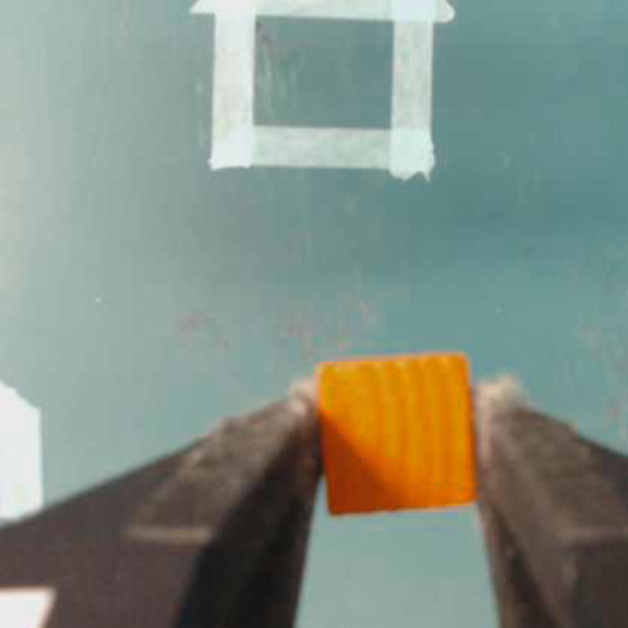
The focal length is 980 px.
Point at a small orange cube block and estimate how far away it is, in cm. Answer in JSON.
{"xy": [395, 413], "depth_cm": 15.0}
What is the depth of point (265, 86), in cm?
28.5
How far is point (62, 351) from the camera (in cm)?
27.6
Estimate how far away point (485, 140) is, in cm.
28.9
